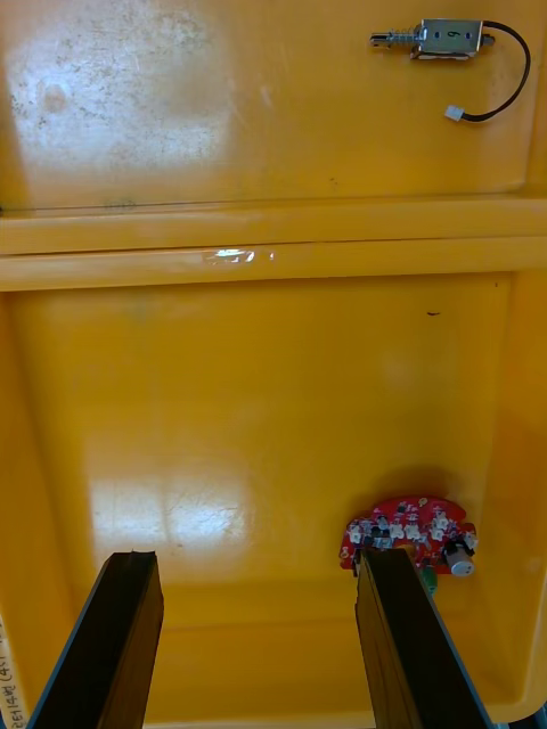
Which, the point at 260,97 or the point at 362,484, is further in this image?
the point at 362,484

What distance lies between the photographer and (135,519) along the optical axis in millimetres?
309

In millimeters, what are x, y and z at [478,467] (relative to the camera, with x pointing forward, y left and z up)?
(302, -146, -78)

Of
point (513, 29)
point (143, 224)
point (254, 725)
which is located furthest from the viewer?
point (254, 725)

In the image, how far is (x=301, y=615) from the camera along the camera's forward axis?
0.34m

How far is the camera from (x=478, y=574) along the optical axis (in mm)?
324

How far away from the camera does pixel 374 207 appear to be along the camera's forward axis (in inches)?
7.48

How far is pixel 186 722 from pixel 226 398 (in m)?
0.21

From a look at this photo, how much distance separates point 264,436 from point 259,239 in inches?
5.64

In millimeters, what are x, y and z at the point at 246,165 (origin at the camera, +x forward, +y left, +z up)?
(244, 9, 102)

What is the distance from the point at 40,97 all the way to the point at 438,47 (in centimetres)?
20.3

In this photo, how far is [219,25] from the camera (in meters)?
0.22

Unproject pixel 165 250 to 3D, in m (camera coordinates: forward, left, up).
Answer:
(0.193, 0.042, 0.045)

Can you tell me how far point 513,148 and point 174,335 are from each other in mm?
218

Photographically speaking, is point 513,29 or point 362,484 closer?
point 513,29

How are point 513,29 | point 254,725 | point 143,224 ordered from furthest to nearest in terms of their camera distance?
point 254,725
point 513,29
point 143,224

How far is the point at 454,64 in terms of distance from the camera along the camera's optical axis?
0.755 feet

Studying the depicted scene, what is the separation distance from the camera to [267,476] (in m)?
0.30

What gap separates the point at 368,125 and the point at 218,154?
8.2 centimetres

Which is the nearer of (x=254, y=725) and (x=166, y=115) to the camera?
(x=166, y=115)

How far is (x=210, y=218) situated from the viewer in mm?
190

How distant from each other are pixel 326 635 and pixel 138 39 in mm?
401

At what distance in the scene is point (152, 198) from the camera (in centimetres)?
24.8
